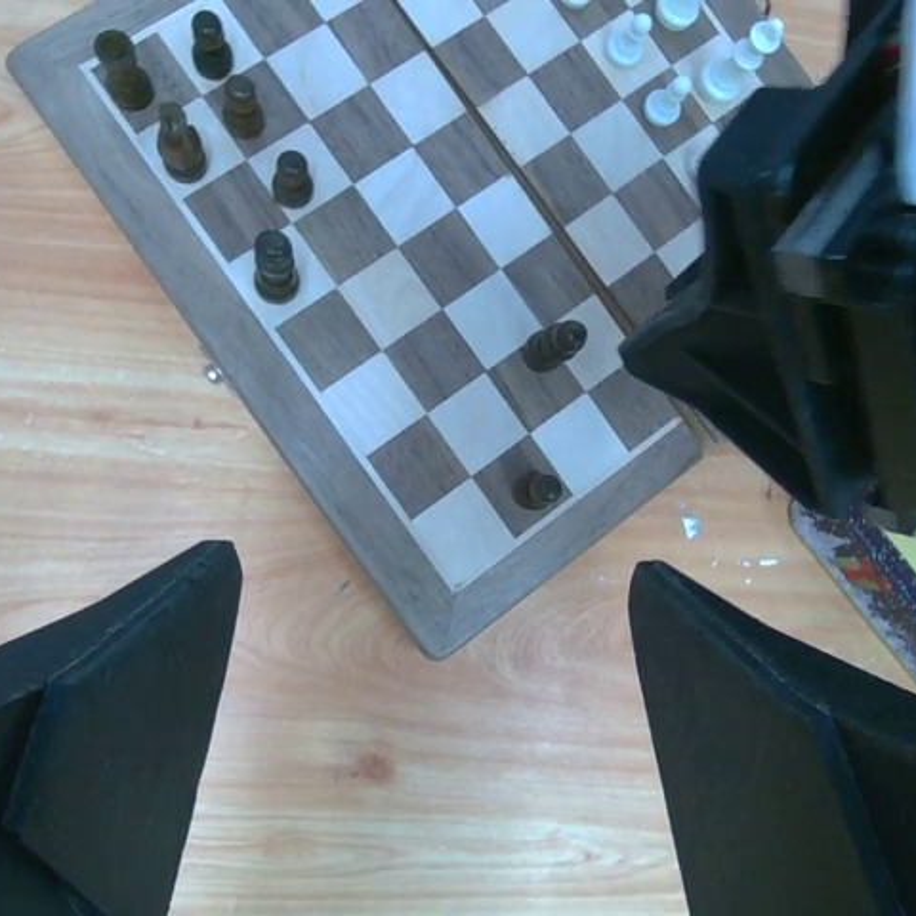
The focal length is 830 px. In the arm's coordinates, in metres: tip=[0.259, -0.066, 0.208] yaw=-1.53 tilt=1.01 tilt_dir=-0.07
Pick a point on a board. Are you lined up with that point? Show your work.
Board: at (405, 411)
Where the gripper would land, going straight down: (358, 570)
Offset right in the image ≈ 0.017 m
Offset up in the image ≈ 0.063 m
Image right, in the arm's axes = (cos(yaw), sin(yaw)) = (cos(-1.53), sin(-1.53)) = (0.041, -0.999)
Image up, in the arm's axes = (-sin(yaw), cos(yaw)) = (0.999, 0.041)
Move = offset right · image right + offset up · image up = 0.017 · (0.041, -0.999) + 0.063 · (0.999, 0.041) = (0.064, -0.014) m
Target = tip + move = (0.259, -0.066) + (0.064, -0.014) = (0.323, -0.080) m
Distance to move = √(0.064² + (-0.014)²) = 0.066 m
Lined up (within 0.02 m)? 0.066 ≥ 0.02, so no
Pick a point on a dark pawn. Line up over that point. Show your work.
Dark pawn: at (558, 342)
Where the gripper would land, going straight down: (358, 570)
Offset right in the image ≈ 0.072 m
Offset up in the image ≈ 0.088 m
Image right, in the arm's axes = (cos(yaw), sin(yaw)) = (cos(-1.53), sin(-1.53)) = (0.041, -0.999)
Image up, in the arm's axes = (-sin(yaw), cos(yaw)) = (0.999, 0.041)
Move = offset right · image right + offset up · image up = 0.072 · (0.041, -0.999) + 0.088 · (0.999, 0.041) = (0.091, -0.068) m
Target = tip + move = (0.259, -0.066) + (0.091, -0.068) = (0.350, -0.134) m
Distance to move = √(0.091² + (-0.068)²) = 0.114 m
Lined up before moving (within 0.02 m)? 0.114 ≥ 0.02, so no
